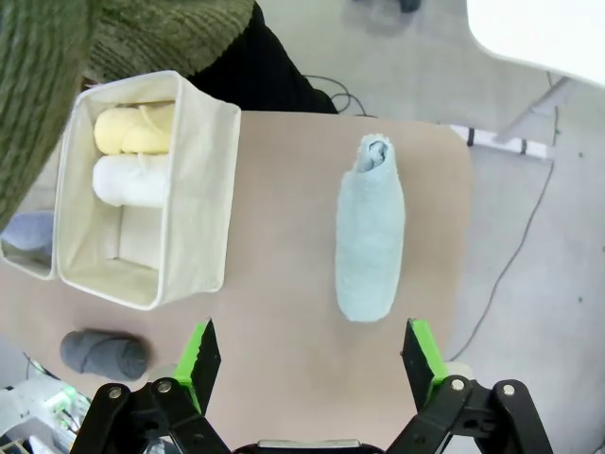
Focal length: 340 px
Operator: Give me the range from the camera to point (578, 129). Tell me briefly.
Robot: Estimated at 1069 mm.
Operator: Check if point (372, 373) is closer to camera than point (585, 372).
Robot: Yes
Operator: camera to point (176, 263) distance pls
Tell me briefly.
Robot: Depth: 377 mm.
